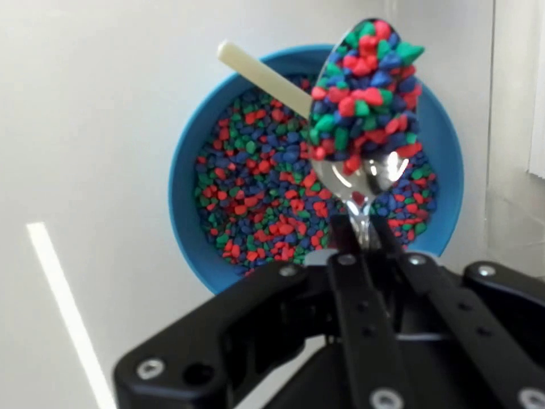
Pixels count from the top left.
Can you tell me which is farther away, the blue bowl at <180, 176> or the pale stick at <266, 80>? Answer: the blue bowl
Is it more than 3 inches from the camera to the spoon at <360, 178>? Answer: yes
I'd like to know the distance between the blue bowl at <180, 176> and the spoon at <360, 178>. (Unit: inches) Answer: approximately 4.8 inches
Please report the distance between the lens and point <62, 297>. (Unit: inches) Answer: approximately 13.2 inches
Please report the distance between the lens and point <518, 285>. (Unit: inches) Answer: approximately 4.4 inches
